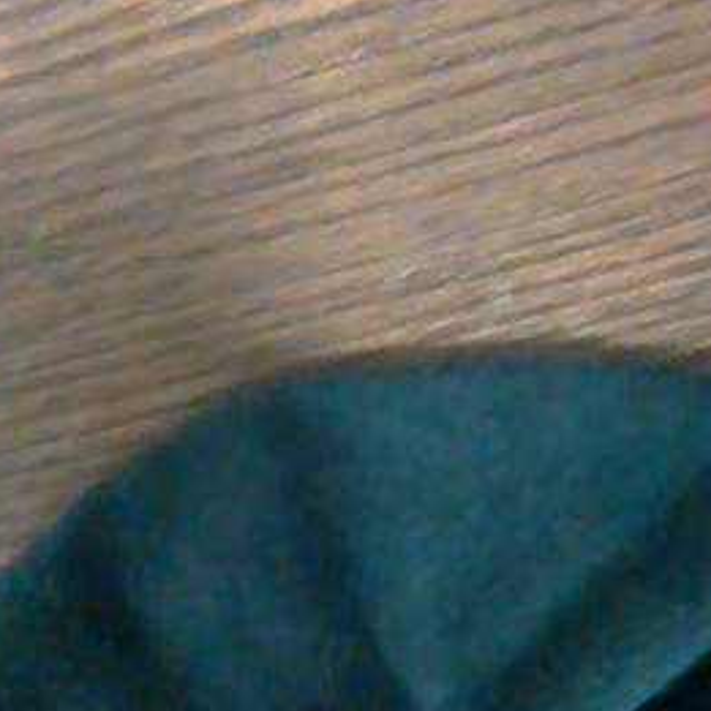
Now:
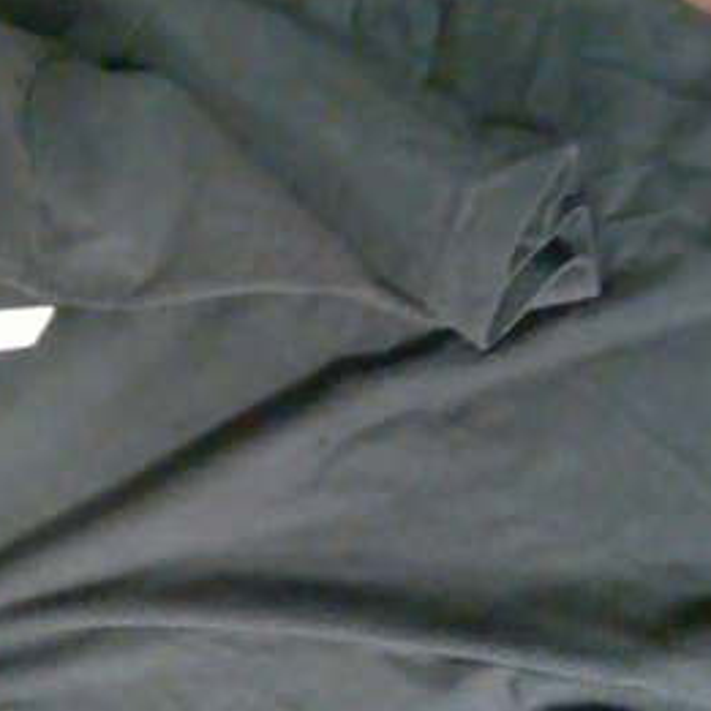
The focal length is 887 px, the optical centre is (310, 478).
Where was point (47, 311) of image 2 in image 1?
out of view
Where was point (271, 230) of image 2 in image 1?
out of view
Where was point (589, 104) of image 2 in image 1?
out of view
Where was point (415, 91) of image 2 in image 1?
out of view
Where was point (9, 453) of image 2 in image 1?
out of view
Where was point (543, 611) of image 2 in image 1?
out of view
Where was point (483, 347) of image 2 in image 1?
out of view
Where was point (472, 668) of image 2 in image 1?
out of view
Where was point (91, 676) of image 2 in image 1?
out of view
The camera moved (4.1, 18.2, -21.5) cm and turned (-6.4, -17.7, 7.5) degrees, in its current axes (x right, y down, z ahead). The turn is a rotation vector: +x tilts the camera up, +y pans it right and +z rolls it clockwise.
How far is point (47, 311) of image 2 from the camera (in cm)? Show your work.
In image 1: out of view, so can't triangulate
Estimated depth ~ 35.7 cm
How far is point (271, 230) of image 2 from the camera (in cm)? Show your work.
In image 1: out of view, so can't triangulate
Estimated depth ~ 30.8 cm
